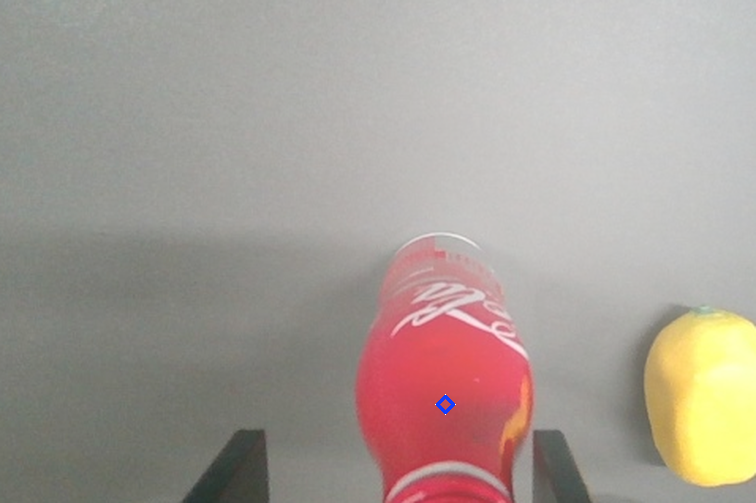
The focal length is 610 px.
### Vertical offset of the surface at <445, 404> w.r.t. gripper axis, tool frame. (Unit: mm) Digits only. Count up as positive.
17

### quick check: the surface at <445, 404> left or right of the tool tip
right

